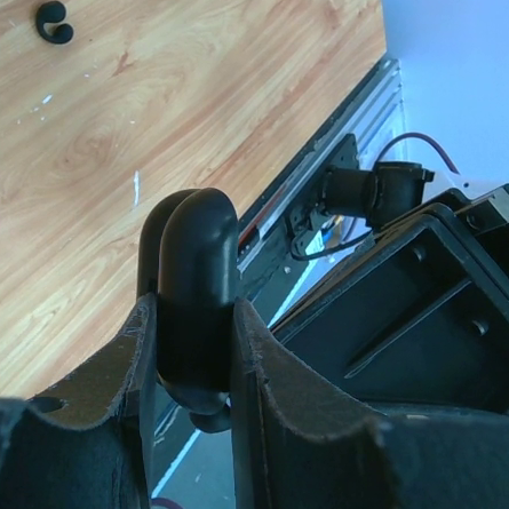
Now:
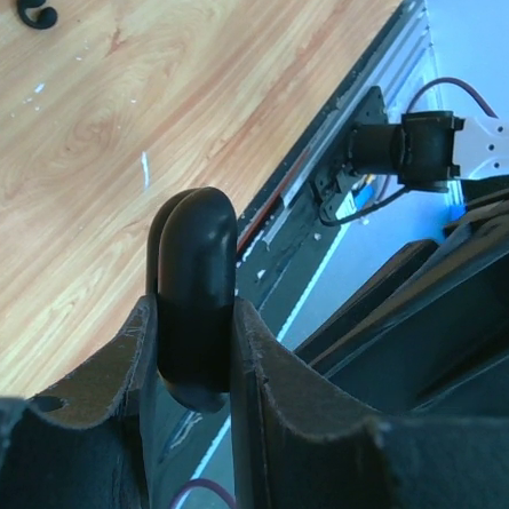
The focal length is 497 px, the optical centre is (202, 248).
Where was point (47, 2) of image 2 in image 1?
[65, 19]
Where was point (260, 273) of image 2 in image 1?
hidden
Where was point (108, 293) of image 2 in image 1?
[88, 305]
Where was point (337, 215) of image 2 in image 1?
[307, 251]
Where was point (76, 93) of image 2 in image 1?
[80, 108]
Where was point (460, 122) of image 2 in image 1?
[430, 175]
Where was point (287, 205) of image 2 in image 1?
[262, 237]
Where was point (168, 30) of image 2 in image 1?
[171, 59]
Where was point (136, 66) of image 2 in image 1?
[138, 89]
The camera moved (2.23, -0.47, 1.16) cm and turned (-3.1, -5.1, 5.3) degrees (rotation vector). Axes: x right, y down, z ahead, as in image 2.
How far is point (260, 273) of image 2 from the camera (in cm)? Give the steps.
In image 1: hidden, so can't triangulate
Depth by eye ≈ 53.4 cm
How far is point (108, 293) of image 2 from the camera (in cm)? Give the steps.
In image 1: (88, 305)
Lens distortion: small
Corrected for the turn = (88, 305) rotated by (3.1, 5.1, -5.3) degrees = (139, 285)
Disparity in x = 139 - 108 = 31 px
Pixels from centre = 139 - 202 = -63 px
Depth = (focal length × move right - pixels from centre × move ahead) / disparity = (497 × 2.23 - (-63) × 1.16) / 31 = (1108.31 - (-73.08)) / 31 = 1181.39 / 31 = 38.1 cm
